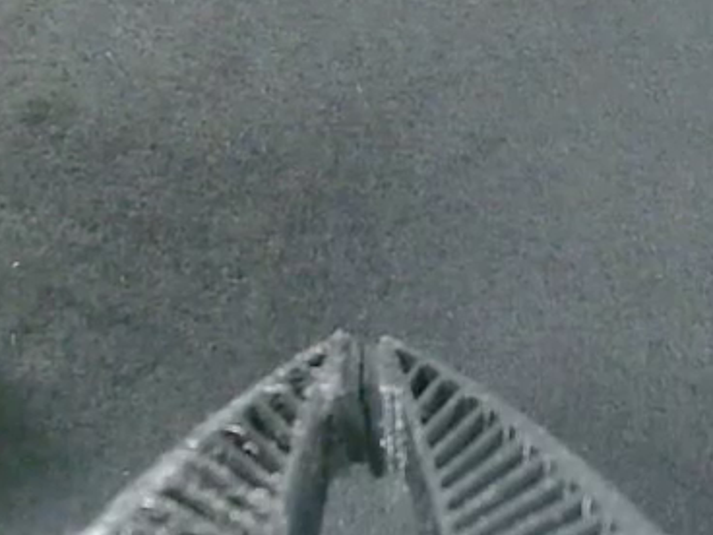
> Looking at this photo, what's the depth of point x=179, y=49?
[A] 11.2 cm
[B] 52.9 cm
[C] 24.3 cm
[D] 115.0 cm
[C] 24.3 cm
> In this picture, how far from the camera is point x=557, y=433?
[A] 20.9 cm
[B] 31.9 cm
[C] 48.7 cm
[A] 20.9 cm
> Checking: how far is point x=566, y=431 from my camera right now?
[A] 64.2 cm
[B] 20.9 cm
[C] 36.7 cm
[B] 20.9 cm
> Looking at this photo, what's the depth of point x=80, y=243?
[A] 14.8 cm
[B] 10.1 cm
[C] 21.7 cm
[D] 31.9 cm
[C] 21.7 cm
